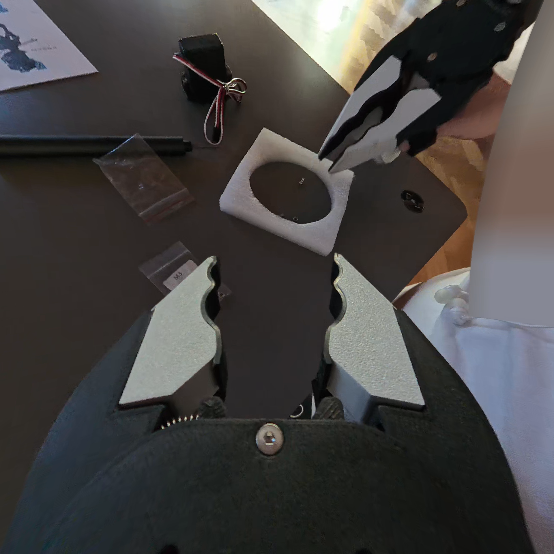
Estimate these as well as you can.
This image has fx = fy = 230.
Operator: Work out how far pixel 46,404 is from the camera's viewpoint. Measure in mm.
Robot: Somewhere near 143 mm.
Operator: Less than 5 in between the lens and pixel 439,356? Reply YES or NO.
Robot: YES
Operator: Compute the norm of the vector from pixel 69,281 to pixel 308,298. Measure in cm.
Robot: Straight line: 19 cm.
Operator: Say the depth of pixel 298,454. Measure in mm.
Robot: Estimated at 48 mm.
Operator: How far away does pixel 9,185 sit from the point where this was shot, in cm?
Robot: It's about 19 cm away.
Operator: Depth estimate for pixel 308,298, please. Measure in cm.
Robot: Pixel 308,298 sits about 21 cm away.
